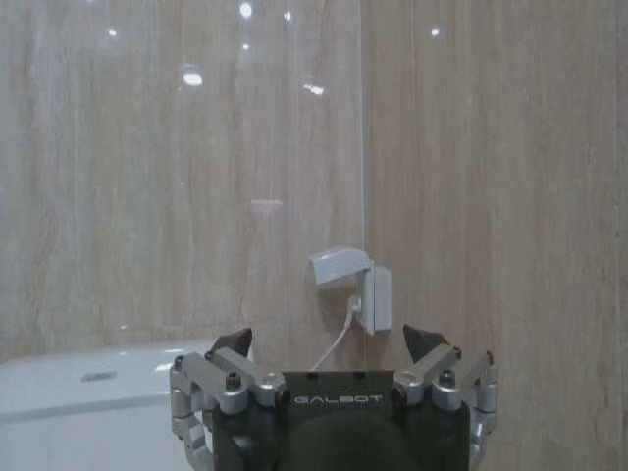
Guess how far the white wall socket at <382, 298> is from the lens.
Around 0.620 m.
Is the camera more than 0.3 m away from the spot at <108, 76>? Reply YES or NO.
YES.
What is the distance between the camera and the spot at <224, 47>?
The camera is 0.680 m from the spot at <224, 47>.
